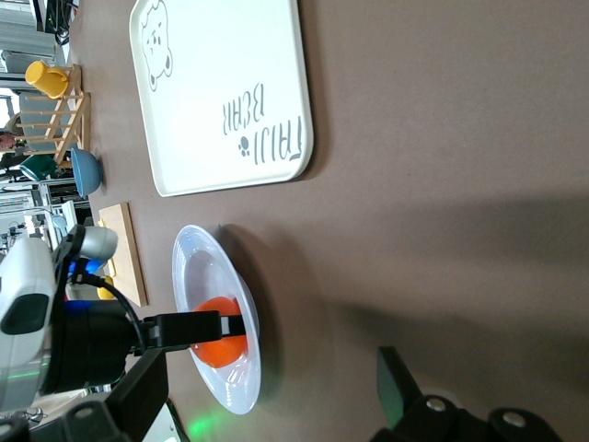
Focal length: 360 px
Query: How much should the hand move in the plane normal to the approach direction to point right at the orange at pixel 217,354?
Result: It's 7.1 cm to the left and 10.3 cm down in the gripper's frame.
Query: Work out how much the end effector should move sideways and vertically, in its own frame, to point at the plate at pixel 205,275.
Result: To line the gripper up with the plate at pixel 205,275 in its own frame, it should move 10.1 cm to the left and 4.0 cm down.
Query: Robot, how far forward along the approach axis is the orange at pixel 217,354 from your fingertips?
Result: 20.1 cm ahead.
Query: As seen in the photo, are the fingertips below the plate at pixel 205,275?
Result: Yes.
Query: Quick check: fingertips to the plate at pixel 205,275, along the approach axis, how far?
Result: 28.4 cm from the fingertips.
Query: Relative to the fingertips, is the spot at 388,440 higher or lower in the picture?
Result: In the picture, the spot at 388,440 appears lower than the fingertips.
